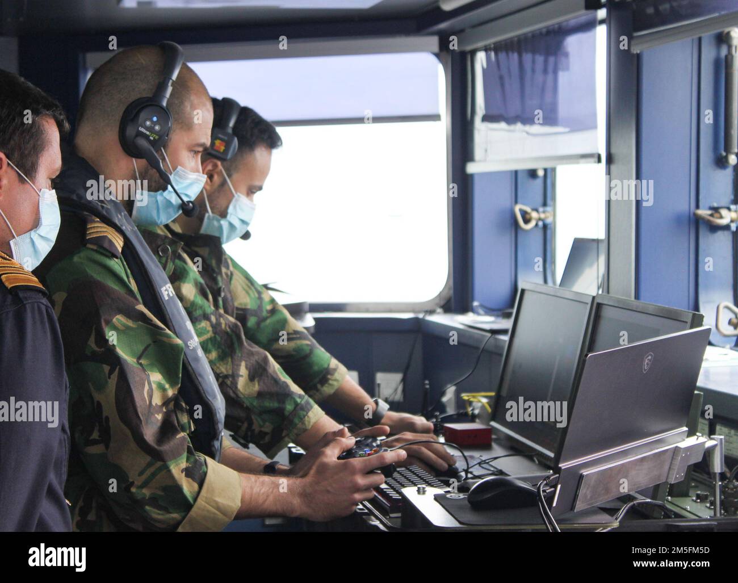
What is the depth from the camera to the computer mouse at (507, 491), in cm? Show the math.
Edges: (467, 494), (537, 492)
True size parallel to the image plane ≈ 11.7 cm
Size in pixels = sqrt((537 - 467)^2 + (494 - 492)^2) = 70 px
Focal length ≈ 820 px
Depth = focal length * true size / size in pixels = 820 * 11.7 / 70 = 137.1 cm
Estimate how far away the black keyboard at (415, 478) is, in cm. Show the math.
Edges: (378, 511), (437, 478)
True size parallel to the image plane ≈ 14.0 cm
Size in pixels = sqrt((437 - 378)^2 + (511 - 478)^2) = 68 px
Depth = focal length * true size / size in pixels = 820 * 14.0 / 68 = 168.8 cm
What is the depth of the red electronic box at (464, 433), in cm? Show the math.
Edges: (443, 435), (492, 435)
True size parallel to the image plane ≈ 12.4 cm
Size in pixels = 492 - 443 = 49 px
Depth = focal length * true size / size in pixels = 820 * 12.4 / 49 = 207.5 cm
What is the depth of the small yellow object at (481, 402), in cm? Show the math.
Edges: (460, 395), (495, 395)
True size parallel to the image plane ≈ 10.1 cm
Size in pixels = 495 - 460 = 35 px
Depth = focal length * true size / size in pixels = 820 * 10.1 / 35 = 236.6 cm
